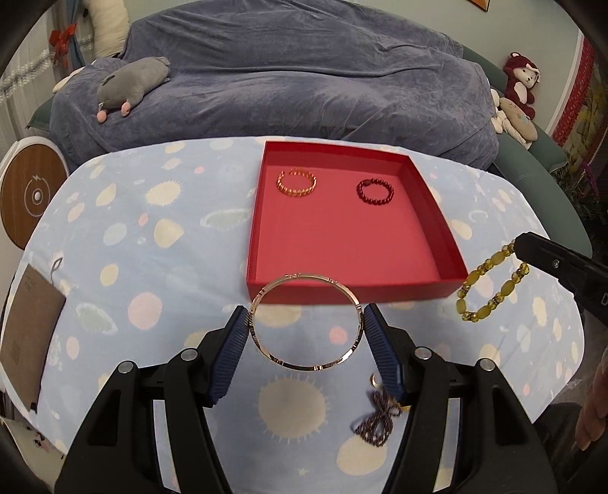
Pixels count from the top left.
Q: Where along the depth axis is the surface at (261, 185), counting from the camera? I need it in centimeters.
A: 29
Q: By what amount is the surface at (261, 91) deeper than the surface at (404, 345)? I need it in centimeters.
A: 64
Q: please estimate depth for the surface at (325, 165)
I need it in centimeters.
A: 37
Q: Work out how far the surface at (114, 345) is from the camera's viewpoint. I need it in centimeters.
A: 18
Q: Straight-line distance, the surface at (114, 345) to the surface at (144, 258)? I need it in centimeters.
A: 12
